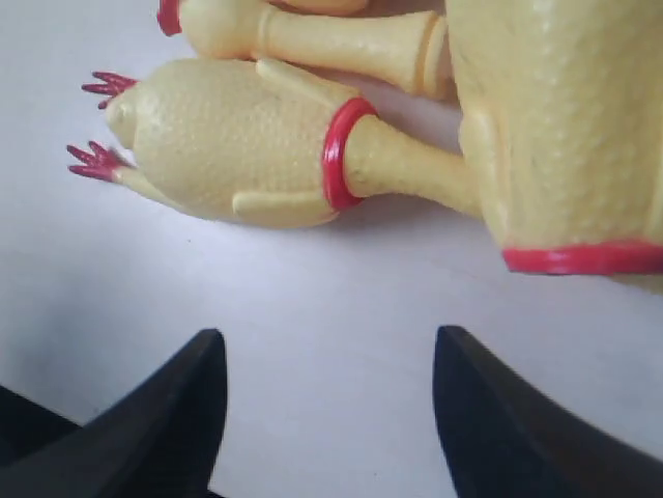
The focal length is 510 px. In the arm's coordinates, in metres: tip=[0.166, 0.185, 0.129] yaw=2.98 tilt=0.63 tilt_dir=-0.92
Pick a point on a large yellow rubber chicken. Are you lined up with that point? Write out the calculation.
Large yellow rubber chicken: at (263, 142)
Spot straight below the gripper: (458, 313)
Error right in the picture ≈ -0.074 m
Error up in the picture ≈ 0.075 m
Picture right, in the arm's axes = (cos(yaw), sin(yaw)) = (cos(2.98), sin(2.98)) = (-0.987, 0.161)
Picture up, in the arm's axes = (-sin(yaw), cos(yaw)) = (-0.161, -0.987)
Move = error right * picture right + error up * picture up = -0.074 * (-0.987, 0.161) + 0.075 * (-0.161, -0.987) = (0.061, -0.086) m
Target = tip + move = (0.166, 0.185) + (0.061, -0.086) = (0.227, 0.099) m
Distance to move = sqrt(0.061^2 + (-0.086)^2) = 0.105 m
Lined up (within 0.02 m)? 0.105 >= 0.02, so no
